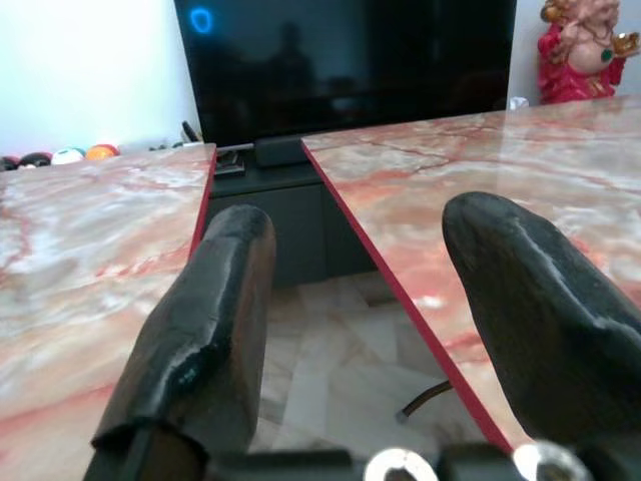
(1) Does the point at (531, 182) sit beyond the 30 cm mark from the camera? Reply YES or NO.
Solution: YES
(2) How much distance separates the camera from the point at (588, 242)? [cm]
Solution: About 37.3 cm
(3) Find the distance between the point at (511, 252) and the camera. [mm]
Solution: About 72 mm
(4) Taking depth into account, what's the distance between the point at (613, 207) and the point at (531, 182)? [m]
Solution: About 0.107 m
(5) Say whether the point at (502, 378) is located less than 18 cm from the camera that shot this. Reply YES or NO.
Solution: YES
